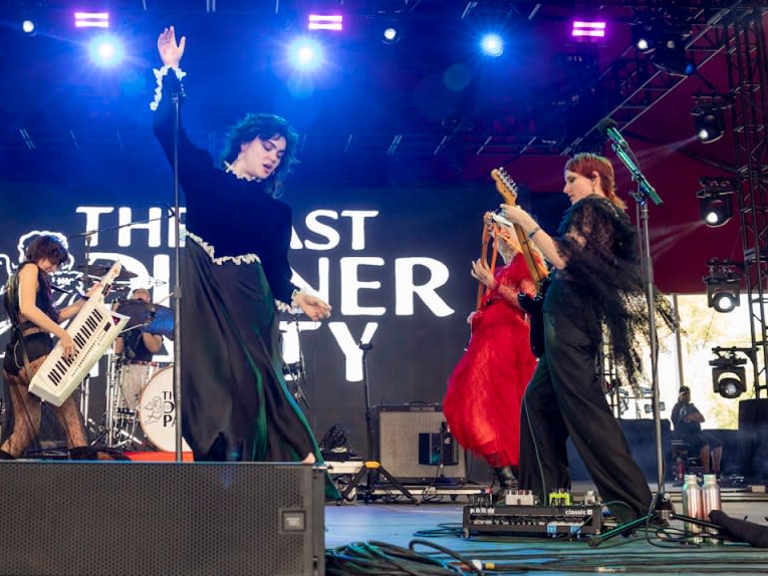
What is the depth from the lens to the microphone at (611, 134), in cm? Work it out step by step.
Edges: (604, 117), (627, 148)
Actual size parallel to the image plane ≈ 20.2 cm
Size in pixels = √((627 - 604)² + (148 - 117)²) = 39 px
Focal length ≈ 940 px
Distance from the camera = focal length × actual size / size in pixels = 940 × 20.2 / 39 = 486.9 cm
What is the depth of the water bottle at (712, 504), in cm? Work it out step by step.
Edges: (711, 473), (711, 542)
Actual size parallel to the image plane ≈ 29.8 cm
Size in pixels = 542 - 473 = 69 px
Distance from the camera = focal length × actual size / size in pixels = 940 × 29.8 / 69 = 406.0 cm
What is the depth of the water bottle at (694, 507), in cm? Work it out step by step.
Edges: (689, 473), (696, 541)
Actual size parallel to the image plane ≈ 30.0 cm
Size in pixels = √((696 - 689)² + (541 - 473)²) = 68 px
Distance from the camera = focal length × actual size / size in pixels = 940 × 30.0 / 68 = 414.7 cm
